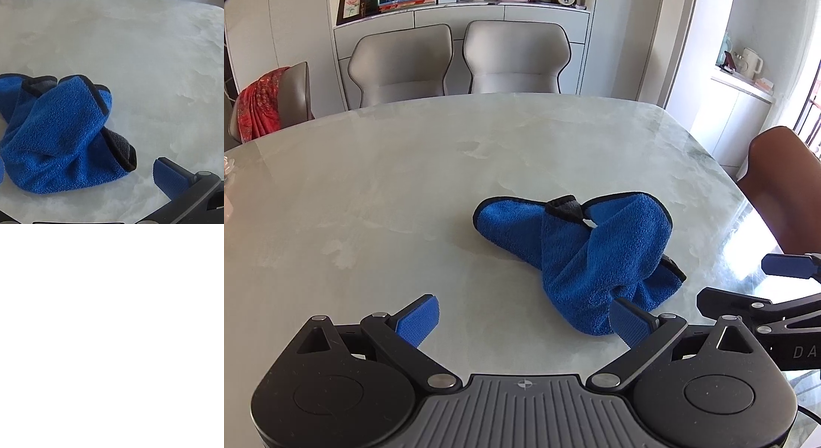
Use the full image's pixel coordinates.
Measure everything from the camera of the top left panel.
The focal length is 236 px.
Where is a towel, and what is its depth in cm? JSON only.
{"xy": [59, 136], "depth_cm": 25.2}
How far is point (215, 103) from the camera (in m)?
0.352
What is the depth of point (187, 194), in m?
0.074
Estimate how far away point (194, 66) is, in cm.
41.7
